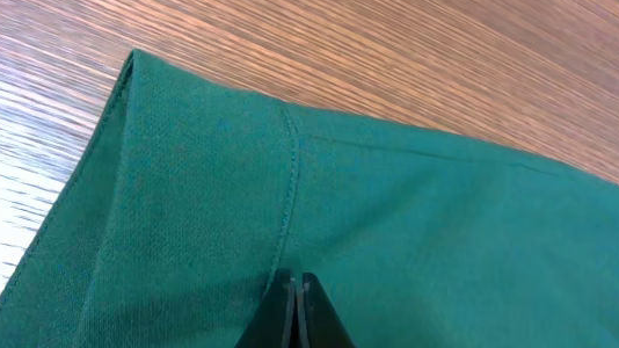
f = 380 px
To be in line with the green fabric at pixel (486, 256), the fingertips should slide 6.7 centimeters right.
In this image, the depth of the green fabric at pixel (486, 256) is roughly 13.3 centimeters.
